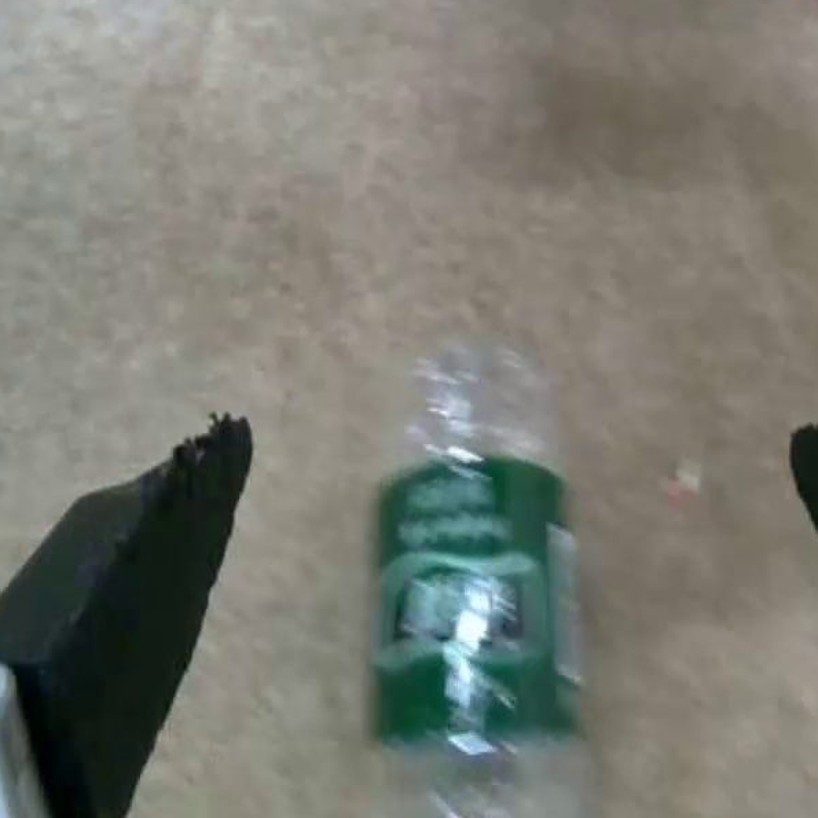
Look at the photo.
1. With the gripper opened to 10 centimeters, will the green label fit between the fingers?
Yes.
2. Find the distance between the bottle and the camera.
18.1 centimeters.
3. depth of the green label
18.8 centimeters.
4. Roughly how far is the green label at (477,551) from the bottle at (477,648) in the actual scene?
2.0 centimeters.
